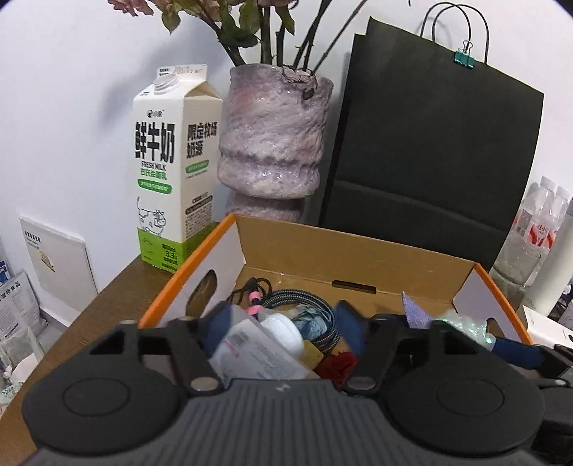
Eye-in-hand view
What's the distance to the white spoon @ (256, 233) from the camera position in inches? not in this picture
Give a pixel on a purple vase, and its distance along the optical axis in inches. (272, 136), 10.5 inches
what is distance of the surface at (182, 202) to the camera
[inches] 10.0
Point to the tabletop. (118, 294)
